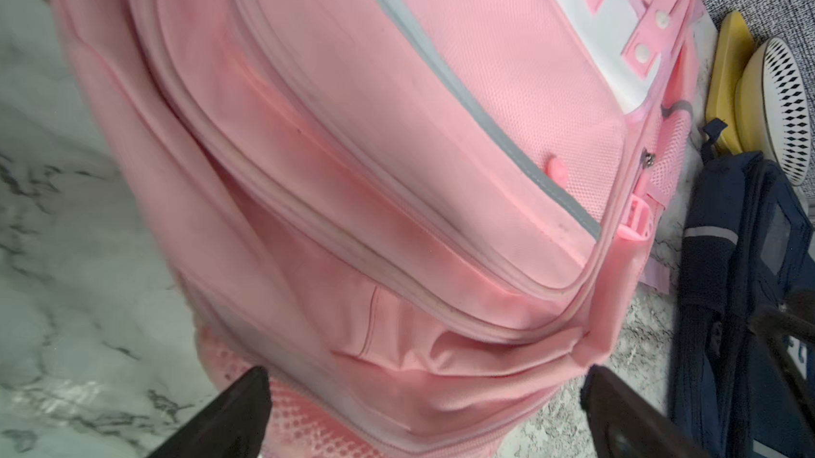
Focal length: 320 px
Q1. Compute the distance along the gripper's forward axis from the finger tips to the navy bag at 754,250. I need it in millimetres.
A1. 215 mm.

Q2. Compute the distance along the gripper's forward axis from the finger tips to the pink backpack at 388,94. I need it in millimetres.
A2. 67 mm.

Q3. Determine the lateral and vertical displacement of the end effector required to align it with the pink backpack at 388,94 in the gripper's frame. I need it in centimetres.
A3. Left by 1.1 cm, up by 6.4 cm.

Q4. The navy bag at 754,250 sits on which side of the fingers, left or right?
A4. Right.

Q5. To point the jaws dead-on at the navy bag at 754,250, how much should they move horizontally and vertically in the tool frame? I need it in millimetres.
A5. Right by 354 mm, down by 112 mm.

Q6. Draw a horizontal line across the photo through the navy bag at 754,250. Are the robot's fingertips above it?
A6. No.

